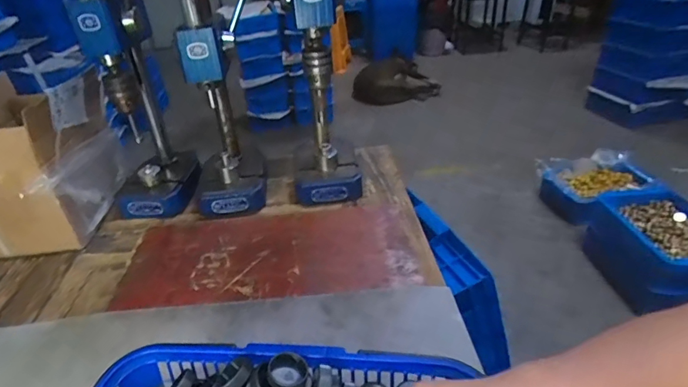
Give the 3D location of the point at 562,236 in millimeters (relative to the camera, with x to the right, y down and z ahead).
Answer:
(736, 150, 1509)

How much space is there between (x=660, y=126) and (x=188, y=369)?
2.25 metres

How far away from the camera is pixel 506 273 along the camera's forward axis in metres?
1.37

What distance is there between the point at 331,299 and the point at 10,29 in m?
2.05

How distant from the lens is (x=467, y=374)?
36.3 cm

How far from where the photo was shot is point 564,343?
1230 millimetres

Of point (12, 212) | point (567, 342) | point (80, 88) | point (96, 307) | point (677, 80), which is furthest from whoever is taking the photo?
point (677, 80)

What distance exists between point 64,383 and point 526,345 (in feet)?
3.74

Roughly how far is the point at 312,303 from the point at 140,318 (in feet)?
0.73

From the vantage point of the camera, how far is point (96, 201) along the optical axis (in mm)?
733

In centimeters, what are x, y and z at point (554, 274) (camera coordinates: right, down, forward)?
(64.1, 25.1, 135.8)

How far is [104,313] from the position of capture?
0.54 m

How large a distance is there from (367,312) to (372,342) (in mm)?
38

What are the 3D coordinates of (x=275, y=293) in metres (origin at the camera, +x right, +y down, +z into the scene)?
(-0.095, 0.137, 0.578)

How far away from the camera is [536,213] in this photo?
1.64 meters

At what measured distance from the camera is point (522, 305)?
1295mm

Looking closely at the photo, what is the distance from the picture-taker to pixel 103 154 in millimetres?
813

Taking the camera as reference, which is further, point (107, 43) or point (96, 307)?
point (107, 43)

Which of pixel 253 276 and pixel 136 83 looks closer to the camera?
pixel 253 276

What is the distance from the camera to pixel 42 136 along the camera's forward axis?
0.62 metres

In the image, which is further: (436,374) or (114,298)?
(114,298)

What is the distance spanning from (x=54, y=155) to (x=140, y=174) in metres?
0.15

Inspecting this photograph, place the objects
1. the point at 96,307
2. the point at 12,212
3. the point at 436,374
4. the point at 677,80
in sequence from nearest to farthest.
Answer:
the point at 436,374 < the point at 96,307 < the point at 12,212 < the point at 677,80
